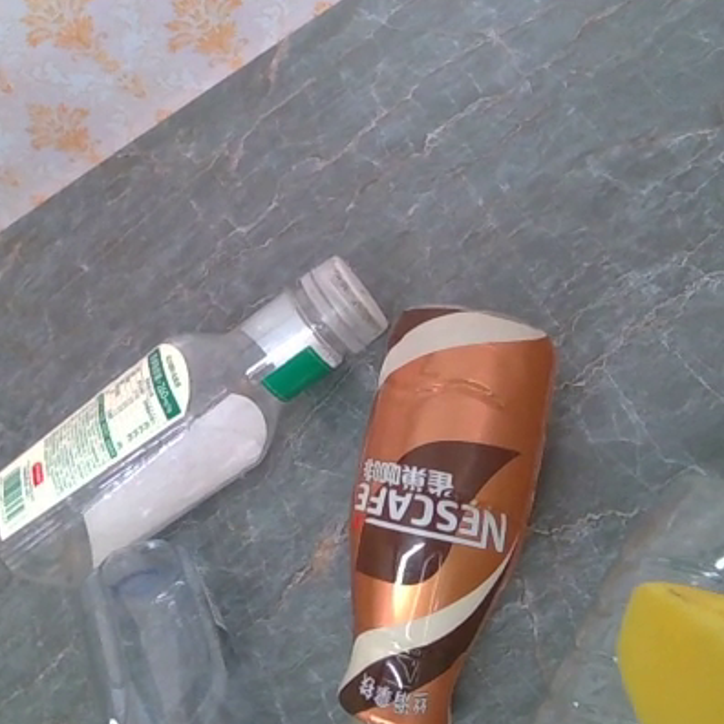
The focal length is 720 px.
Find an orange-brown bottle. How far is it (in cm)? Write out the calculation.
Location: (452, 448)
Edges: (351, 540), (509, 572)
Size in the image = √((509 − 351)² + (572 − 540)²) = 161 px
True size ≈ 5.0 cm
Distance = focal length × true size / size in the image = 720 × 5.0 / 161 = 22.4 cm
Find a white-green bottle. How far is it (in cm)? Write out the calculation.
Location: (185, 421)
Edges: (4, 557), (364, 287)
Size in the image = √((364 − 4)² + (557 − 287)²) = 450 px
True size ≈ 20.1 cm
Distance = focal length × true size / size in the image = 720 × 20.1 / 450 = 32.2 cm
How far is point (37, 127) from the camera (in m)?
0.539
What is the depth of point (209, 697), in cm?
28.4
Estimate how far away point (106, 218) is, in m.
0.517
